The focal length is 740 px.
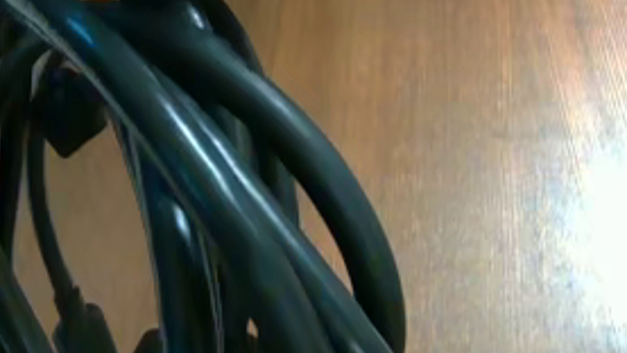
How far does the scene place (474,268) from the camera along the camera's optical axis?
45.8cm

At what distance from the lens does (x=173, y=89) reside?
84 millimetres

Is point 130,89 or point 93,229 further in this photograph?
point 93,229

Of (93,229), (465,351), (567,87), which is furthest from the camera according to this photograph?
(567,87)

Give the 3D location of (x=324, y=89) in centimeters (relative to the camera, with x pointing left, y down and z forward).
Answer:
(-0.7, -6.5, 54.5)

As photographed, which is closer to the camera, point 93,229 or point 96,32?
point 96,32

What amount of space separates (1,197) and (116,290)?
34.9 centimetres

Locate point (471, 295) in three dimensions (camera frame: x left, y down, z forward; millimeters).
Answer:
(-89, 68, 449)

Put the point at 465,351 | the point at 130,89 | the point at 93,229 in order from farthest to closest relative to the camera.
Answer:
the point at 93,229, the point at 465,351, the point at 130,89

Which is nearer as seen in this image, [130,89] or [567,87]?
[130,89]

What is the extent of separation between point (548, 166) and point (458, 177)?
0.06 m

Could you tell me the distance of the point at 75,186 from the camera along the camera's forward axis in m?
0.51

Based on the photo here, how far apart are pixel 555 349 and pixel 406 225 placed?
0.355 ft

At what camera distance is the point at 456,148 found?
0.51 metres

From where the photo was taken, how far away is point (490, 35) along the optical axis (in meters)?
0.56

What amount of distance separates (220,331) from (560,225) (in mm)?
413

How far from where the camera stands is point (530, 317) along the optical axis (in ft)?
1.44

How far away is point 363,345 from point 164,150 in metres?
0.03

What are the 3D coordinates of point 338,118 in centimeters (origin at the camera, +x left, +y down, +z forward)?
(-1.6, -4.2, 52.9)

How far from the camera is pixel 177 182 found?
0.271 feet

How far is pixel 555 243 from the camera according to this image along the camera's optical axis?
464 mm

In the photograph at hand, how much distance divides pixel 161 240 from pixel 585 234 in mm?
418

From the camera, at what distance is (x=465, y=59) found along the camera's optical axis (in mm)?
552
